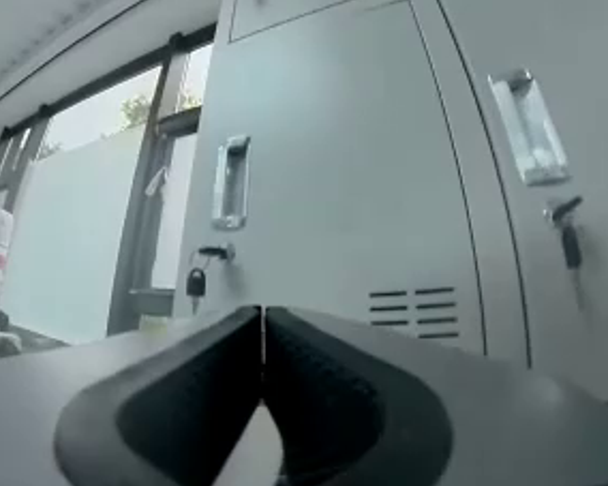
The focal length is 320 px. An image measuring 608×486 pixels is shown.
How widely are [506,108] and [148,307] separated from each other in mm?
1341

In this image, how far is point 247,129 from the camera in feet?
1.127

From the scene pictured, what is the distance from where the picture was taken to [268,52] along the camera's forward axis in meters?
0.357

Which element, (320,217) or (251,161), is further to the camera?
(251,161)

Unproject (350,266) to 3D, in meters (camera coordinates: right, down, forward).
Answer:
(0.038, 0.020, 0.275)

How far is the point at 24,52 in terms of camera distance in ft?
5.938

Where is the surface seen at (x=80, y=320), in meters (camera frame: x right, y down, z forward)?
(-1.079, 0.443, 1.441)

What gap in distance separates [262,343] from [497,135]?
24.6cm

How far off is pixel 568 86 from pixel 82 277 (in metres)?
1.891

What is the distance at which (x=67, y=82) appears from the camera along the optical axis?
191.9 cm

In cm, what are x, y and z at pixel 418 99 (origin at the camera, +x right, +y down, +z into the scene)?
(11.0, -12.8, 27.4)

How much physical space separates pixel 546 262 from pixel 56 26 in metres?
2.916

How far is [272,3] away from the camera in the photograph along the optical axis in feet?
1.235

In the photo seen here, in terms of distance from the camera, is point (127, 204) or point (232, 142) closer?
point (232, 142)

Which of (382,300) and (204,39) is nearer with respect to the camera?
(382,300)

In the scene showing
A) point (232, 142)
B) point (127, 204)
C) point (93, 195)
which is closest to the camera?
point (232, 142)

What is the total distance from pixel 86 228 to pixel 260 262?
1686 mm

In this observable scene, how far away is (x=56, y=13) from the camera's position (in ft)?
4.958

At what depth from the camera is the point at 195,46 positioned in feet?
5.254

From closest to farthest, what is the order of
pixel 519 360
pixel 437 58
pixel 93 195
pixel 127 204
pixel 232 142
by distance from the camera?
pixel 519 360 → pixel 437 58 → pixel 232 142 → pixel 127 204 → pixel 93 195

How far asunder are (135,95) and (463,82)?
205.2 cm

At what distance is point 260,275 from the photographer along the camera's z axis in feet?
0.998

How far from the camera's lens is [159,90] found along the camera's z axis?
148.0cm
